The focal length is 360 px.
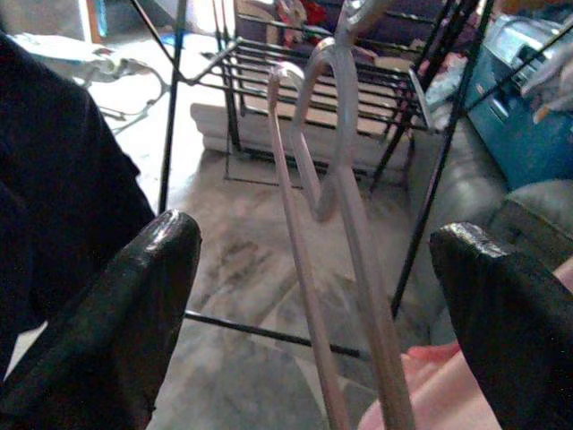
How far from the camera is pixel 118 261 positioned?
69mm

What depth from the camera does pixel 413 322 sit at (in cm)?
93.5

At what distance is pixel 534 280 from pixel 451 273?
0.94 inches

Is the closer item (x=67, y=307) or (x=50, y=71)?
(x=67, y=307)

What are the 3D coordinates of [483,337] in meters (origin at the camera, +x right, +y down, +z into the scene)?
(0.043, 0.027, 0.078)

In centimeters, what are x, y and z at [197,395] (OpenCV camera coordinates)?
(-18.4, 38.2, 75.4)

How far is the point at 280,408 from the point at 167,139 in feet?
1.98

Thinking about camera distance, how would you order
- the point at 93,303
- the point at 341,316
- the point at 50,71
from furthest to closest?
1. the point at 341,316
2. the point at 50,71
3. the point at 93,303

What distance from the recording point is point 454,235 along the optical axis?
0.299 ft

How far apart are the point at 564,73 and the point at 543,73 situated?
0.198ft

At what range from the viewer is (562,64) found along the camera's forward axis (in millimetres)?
616

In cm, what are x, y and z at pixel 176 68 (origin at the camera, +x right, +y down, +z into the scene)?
(-21.1, -27.7, 69.9)

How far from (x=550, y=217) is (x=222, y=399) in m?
0.68

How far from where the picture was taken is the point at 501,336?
7.2 cm

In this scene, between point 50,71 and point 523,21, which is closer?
point 50,71

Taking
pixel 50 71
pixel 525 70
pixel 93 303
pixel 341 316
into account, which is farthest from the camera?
pixel 341 316

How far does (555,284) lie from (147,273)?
77mm

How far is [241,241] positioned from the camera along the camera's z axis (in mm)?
1117

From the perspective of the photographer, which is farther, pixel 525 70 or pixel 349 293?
pixel 349 293

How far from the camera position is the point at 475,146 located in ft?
2.83

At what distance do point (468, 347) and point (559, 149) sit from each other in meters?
0.67

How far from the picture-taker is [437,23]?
0.88m

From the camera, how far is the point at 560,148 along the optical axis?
59.2 cm
